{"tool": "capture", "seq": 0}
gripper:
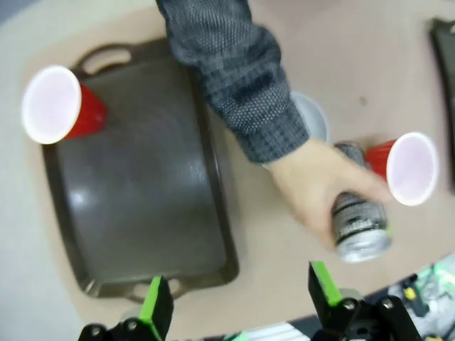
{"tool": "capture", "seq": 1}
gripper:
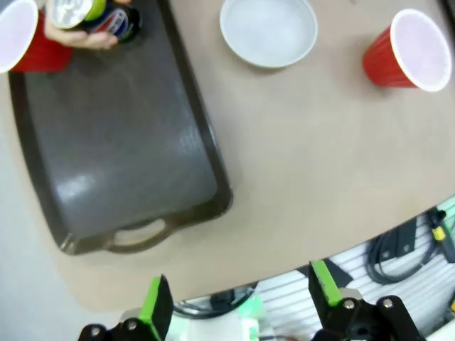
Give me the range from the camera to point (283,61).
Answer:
The camera is 296 millimetres from point (283,61).
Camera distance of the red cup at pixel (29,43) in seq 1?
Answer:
Roughly 198 millimetres from the viewpoint.
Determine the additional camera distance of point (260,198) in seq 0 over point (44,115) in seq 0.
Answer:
My estimate is 141 millimetres.
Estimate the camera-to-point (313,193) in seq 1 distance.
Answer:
Estimated at 360 millimetres.
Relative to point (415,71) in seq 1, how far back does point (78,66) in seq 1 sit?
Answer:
About 67 millimetres further away.
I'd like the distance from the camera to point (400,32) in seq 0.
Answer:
About 363 millimetres from the camera.
